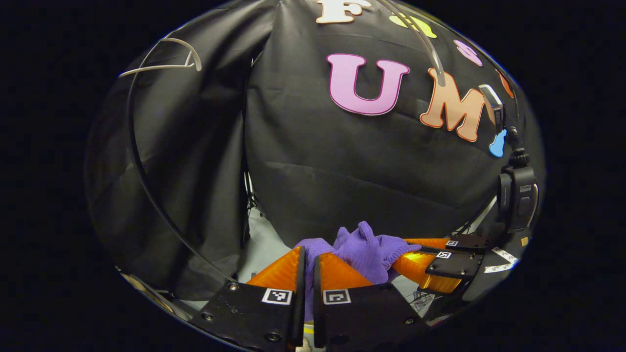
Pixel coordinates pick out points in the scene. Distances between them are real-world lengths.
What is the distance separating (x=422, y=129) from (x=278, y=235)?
1.052 meters

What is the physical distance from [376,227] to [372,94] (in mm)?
647

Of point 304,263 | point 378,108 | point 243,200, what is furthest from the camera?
point 243,200

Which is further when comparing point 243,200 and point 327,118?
point 243,200

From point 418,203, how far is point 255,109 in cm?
80.5

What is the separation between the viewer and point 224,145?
518 mm

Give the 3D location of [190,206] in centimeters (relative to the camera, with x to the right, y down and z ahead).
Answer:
(-43.4, 11.2, 42.6)

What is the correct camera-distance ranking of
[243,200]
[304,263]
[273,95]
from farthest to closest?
[243,200] → [273,95] → [304,263]

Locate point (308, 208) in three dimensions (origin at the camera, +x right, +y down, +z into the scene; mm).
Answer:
(-18, 157, 705)

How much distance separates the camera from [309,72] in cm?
43.9

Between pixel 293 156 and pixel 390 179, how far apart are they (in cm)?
38.0

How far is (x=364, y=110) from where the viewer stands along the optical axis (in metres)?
0.454

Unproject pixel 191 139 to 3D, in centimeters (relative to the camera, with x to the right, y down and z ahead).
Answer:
(-38.3, -14.0, 37.4)

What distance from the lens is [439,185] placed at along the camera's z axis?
486mm

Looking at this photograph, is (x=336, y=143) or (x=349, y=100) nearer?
(x=349, y=100)

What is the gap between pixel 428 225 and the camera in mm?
600

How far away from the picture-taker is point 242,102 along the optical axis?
1.701 feet

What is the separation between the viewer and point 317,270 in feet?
0.320

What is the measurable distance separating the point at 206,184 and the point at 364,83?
69.3 cm

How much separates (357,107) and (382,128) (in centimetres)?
11.6

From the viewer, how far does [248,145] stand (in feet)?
1.977

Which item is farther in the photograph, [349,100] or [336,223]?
[336,223]

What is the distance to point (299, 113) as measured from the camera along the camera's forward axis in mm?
507
